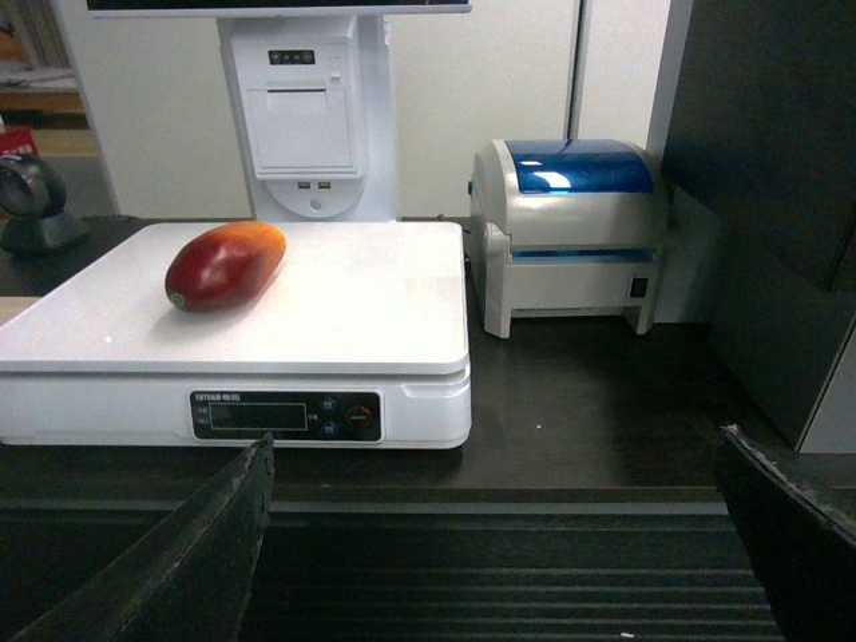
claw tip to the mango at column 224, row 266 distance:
0.34 meters
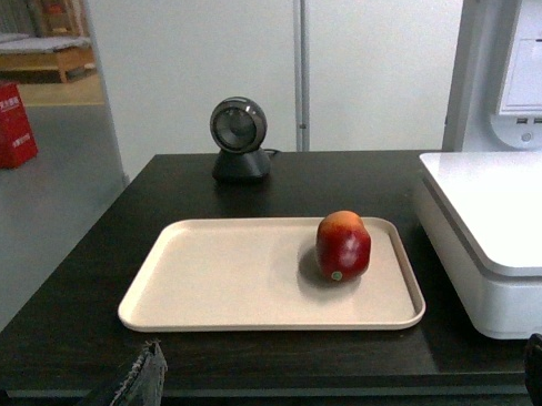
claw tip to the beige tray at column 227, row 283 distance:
0.41 meters
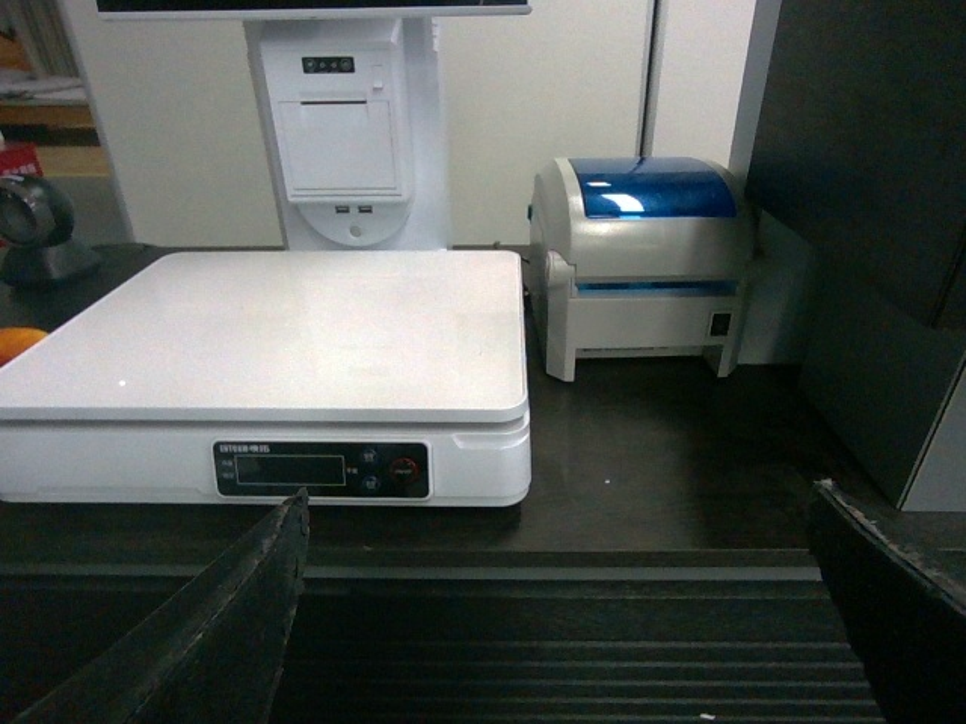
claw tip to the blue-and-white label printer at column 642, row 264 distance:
0.43 meters
